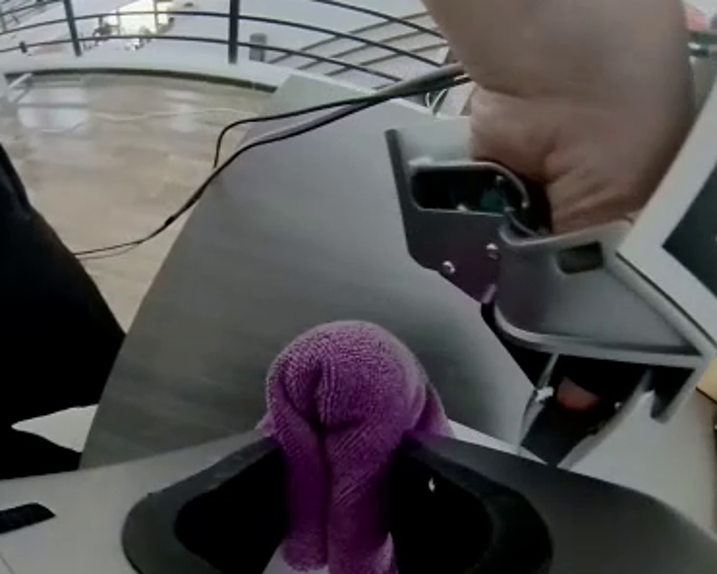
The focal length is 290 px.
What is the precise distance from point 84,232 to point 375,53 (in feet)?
8.345

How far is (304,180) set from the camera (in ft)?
0.752

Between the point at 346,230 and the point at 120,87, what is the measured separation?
2512 millimetres

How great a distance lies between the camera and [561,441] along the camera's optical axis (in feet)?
0.317

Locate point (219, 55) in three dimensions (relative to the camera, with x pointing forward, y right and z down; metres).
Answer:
(1.783, -1.068, -1.841)

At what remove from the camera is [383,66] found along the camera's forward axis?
2.201 meters

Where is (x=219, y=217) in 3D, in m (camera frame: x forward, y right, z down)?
(0.188, -0.097, -0.049)

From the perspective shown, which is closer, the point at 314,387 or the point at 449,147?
the point at 314,387

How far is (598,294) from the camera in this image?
0.195 feet

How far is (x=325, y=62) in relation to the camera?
214.3 cm

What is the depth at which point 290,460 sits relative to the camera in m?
0.080

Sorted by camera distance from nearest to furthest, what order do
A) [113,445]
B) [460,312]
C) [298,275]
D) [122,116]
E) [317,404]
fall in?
[317,404] < [113,445] < [298,275] < [460,312] < [122,116]

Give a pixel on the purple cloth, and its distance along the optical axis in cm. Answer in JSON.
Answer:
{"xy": [341, 387], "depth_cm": 7.9}

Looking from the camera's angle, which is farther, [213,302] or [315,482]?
[213,302]

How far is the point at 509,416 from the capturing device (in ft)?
0.575

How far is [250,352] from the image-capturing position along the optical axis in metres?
0.151

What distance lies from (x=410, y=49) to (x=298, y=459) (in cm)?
303.6

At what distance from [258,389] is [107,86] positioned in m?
2.690
